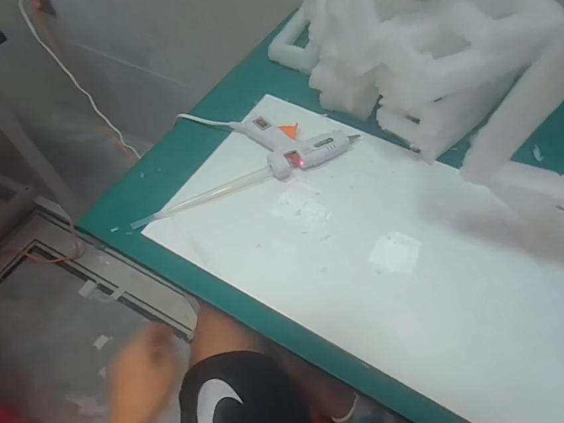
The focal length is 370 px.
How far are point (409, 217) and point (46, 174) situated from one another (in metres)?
0.923

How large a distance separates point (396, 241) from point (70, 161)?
164.4 cm

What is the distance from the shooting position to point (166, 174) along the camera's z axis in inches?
20.77

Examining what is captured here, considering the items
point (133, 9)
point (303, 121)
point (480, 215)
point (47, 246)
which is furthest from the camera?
point (47, 246)

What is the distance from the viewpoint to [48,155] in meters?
1.594

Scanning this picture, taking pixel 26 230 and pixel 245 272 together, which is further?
pixel 26 230

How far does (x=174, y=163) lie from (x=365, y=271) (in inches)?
12.24

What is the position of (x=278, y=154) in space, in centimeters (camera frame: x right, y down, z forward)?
(-0.5, -7.6, 49.2)

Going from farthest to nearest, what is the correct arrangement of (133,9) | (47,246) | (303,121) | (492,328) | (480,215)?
(47,246) → (133,9) → (303,121) → (480,215) → (492,328)

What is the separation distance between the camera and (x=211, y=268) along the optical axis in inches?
16.75

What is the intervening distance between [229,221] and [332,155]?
167mm

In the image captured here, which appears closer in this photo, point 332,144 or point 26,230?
point 332,144

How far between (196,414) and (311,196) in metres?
0.335

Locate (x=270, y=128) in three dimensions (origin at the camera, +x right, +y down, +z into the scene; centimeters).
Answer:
(-1.6, -11.6, 51.7)

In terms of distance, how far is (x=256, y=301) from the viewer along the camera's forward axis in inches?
16.13

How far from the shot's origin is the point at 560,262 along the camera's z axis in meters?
0.431

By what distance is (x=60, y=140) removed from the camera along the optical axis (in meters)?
1.614

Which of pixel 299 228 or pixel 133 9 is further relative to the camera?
pixel 133 9

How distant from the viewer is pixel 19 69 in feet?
4.751

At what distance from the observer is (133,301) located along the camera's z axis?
1191mm

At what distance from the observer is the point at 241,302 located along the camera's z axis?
412 millimetres

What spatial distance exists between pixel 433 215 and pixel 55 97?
166.0 centimetres

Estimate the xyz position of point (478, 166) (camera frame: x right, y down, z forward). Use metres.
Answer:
(0.179, -0.041, 0.337)
